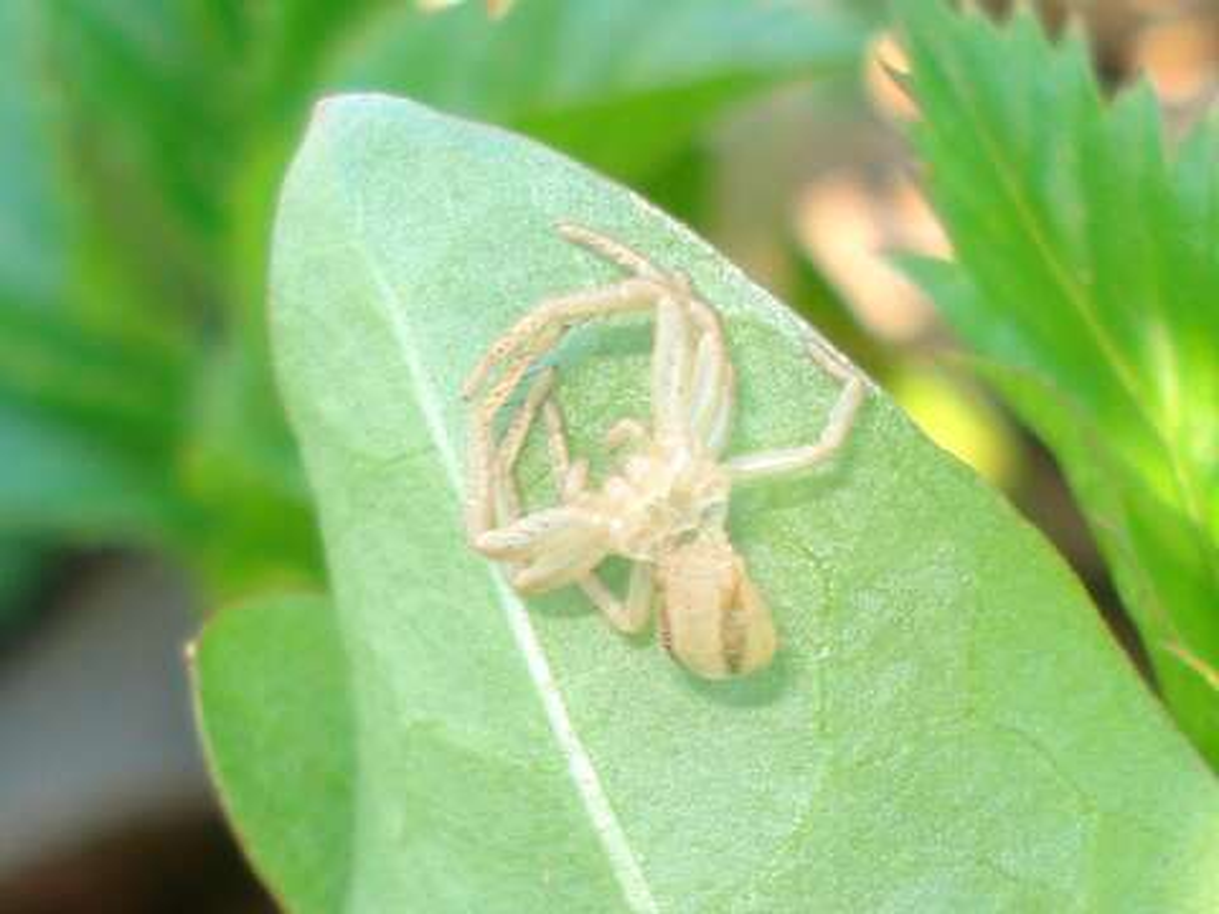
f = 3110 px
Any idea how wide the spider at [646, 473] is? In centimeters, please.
1.2 cm
